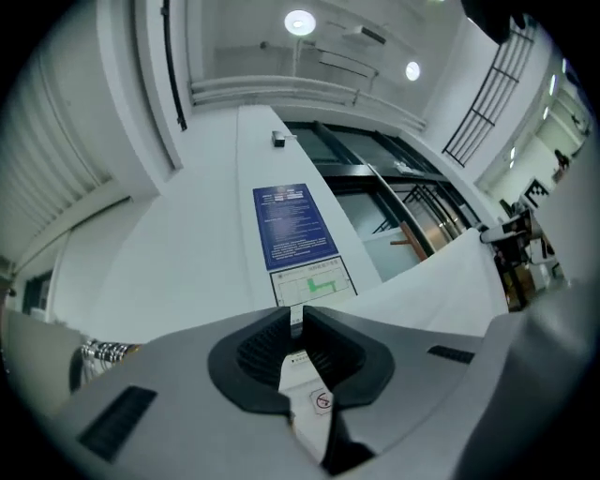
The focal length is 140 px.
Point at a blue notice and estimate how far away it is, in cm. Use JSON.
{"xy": [294, 233], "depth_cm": 60.9}
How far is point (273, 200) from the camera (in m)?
0.697
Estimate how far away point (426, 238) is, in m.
1.062
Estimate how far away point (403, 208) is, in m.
1.237
